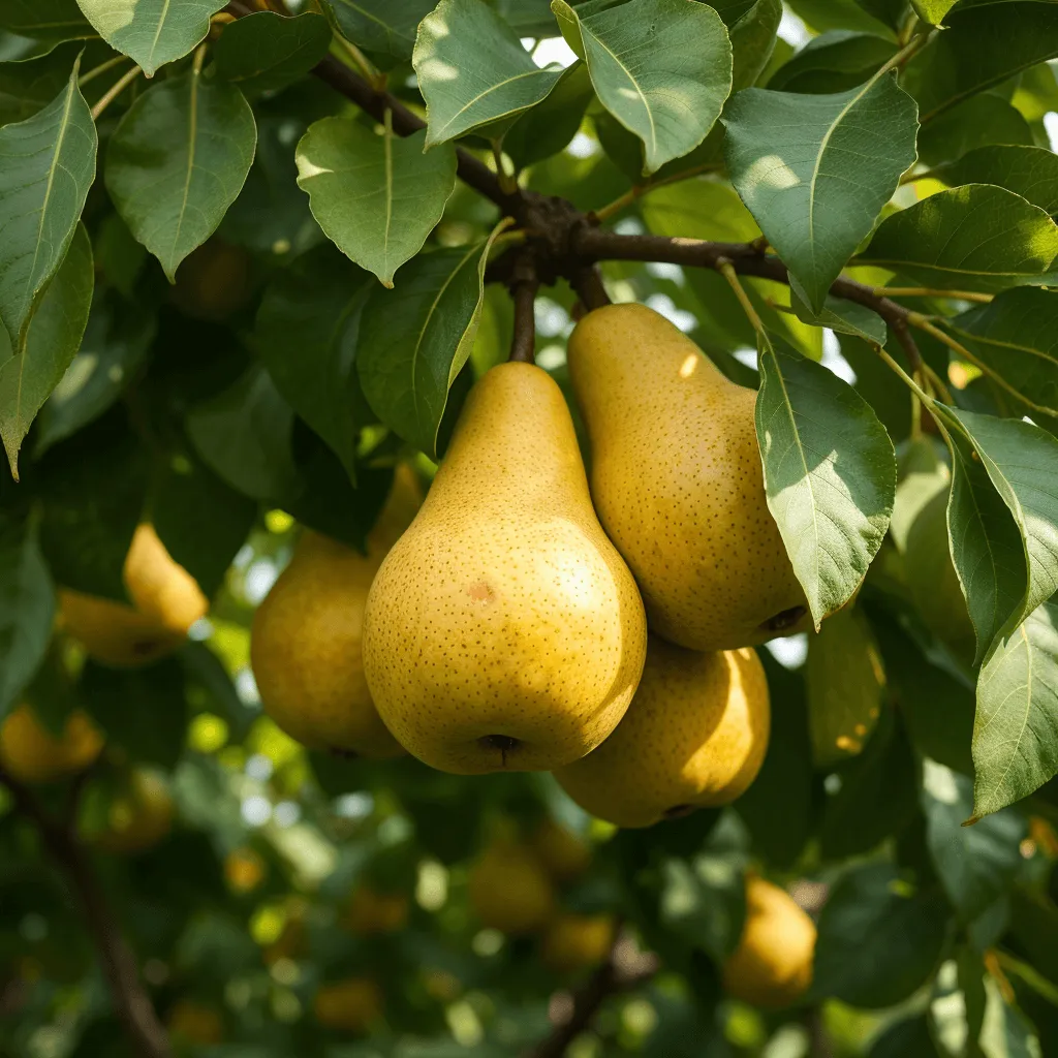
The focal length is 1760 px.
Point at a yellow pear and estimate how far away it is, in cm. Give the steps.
Location: (503, 598)
Edge pixels: (491, 769), (520, 363)
Apparent span = √((520 - 491)² + (769 - 363)²) = 407 px
Actual span ≈ 10.7 cm
Depth = focal length · actual span / apparent span = 1760 · 10.7 / 407 = 46.3 cm
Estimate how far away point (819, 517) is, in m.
0.446
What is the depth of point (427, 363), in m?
0.503
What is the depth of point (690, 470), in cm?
48.0
